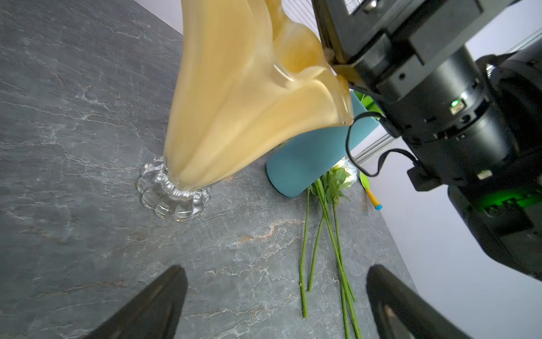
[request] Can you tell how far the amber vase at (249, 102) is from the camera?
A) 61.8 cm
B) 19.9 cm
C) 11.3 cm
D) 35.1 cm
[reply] C)
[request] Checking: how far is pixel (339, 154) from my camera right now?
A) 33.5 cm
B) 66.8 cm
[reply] A)
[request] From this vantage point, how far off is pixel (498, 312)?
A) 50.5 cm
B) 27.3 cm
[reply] A)
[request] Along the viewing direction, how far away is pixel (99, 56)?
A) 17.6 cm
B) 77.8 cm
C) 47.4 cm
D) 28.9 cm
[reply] D)
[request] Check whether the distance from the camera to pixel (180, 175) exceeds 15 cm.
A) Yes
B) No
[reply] A)
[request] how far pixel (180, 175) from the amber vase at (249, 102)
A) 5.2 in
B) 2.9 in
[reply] A)
